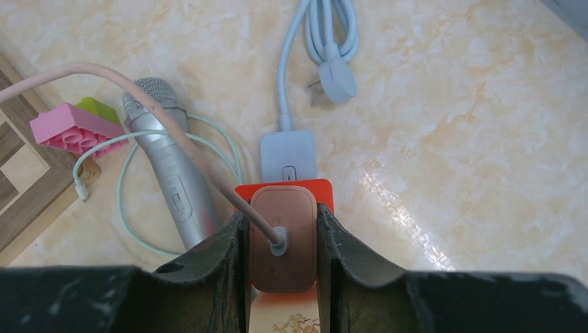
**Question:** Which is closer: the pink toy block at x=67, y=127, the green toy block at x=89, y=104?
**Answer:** The pink toy block

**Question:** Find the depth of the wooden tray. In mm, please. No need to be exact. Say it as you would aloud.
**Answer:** Two hundred fifty-six millimetres

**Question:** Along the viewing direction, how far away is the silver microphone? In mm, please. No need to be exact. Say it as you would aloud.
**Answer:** Two hundred thirty-six millimetres

